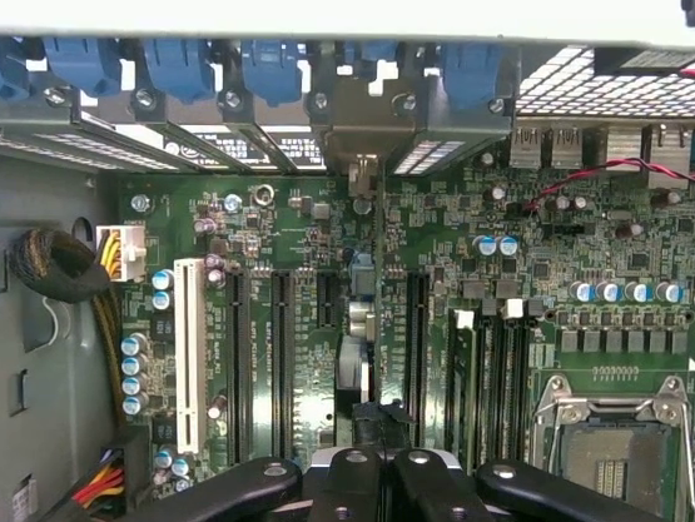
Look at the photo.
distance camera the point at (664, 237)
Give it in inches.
About 8.9 in.

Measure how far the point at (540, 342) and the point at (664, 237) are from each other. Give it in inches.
About 3.0 in.

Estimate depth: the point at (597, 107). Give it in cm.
17.2 cm from the camera.

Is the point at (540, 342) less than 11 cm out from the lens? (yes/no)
No

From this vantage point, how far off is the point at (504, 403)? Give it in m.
The depth is 0.228 m.

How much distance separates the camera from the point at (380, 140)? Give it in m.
It's about 0.131 m away.

